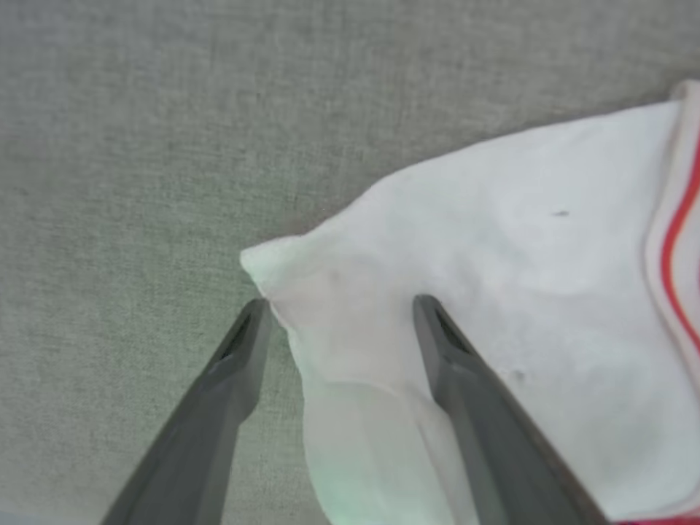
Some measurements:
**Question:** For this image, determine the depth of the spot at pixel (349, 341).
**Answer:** Approximately 11.2 cm.

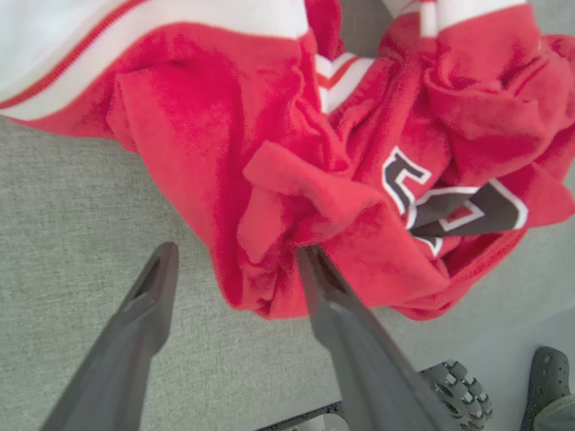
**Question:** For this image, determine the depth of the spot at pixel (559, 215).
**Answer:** Approximately 16.3 cm.

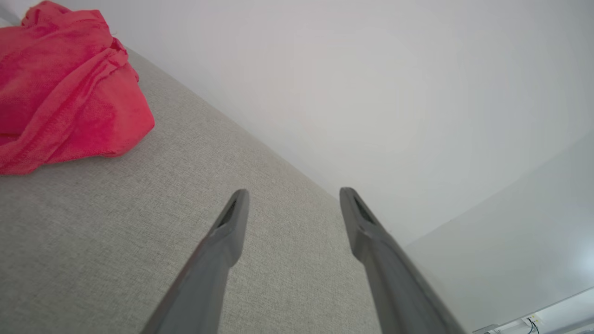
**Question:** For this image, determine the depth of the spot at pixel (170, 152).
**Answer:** Approximately 26.2 cm.

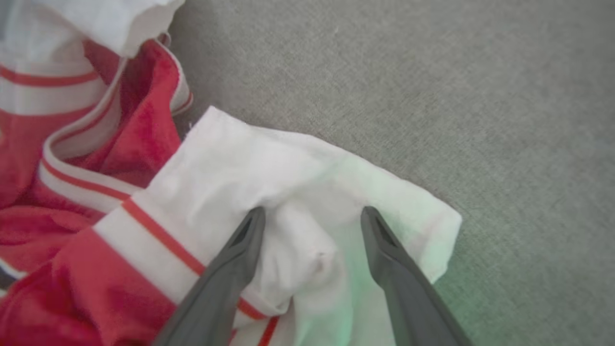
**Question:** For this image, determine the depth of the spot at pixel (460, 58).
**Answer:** Approximately 12.2 cm.

